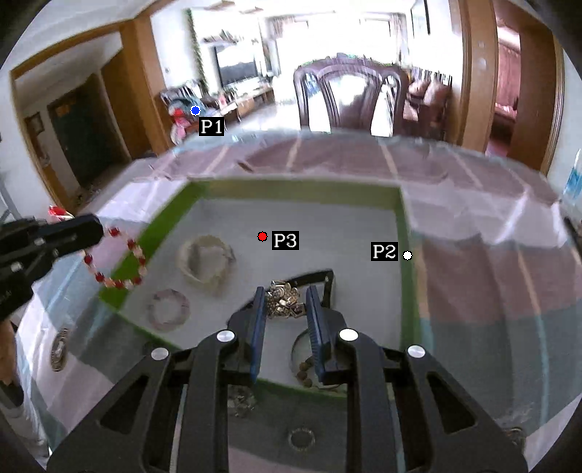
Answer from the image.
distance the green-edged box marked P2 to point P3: 181 millimeters
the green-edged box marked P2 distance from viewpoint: 159 millimeters
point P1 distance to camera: 2422 millimeters
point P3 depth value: 286 millimeters
